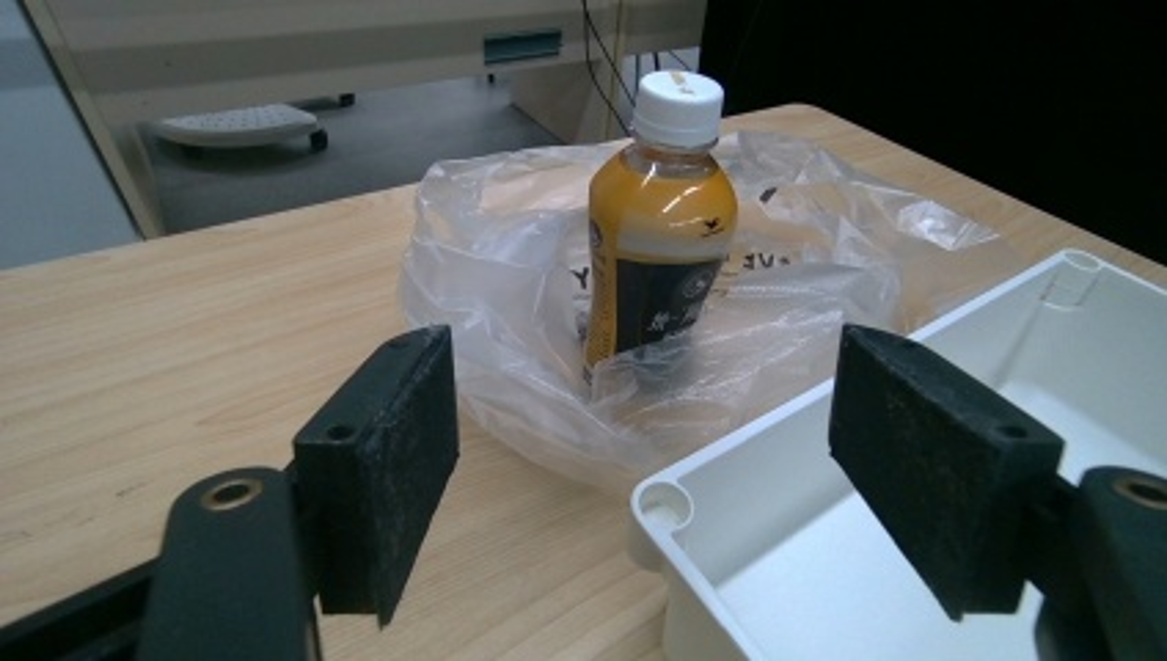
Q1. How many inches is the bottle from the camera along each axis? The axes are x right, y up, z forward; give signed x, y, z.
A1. 1.1, 1.8, 8.3

